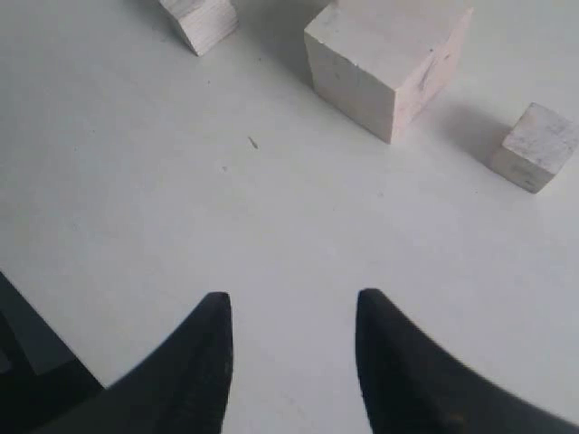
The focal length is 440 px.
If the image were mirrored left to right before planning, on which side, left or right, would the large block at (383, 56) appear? left
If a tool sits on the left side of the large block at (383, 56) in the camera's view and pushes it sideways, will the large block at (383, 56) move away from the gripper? yes
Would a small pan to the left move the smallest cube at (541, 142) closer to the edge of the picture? yes
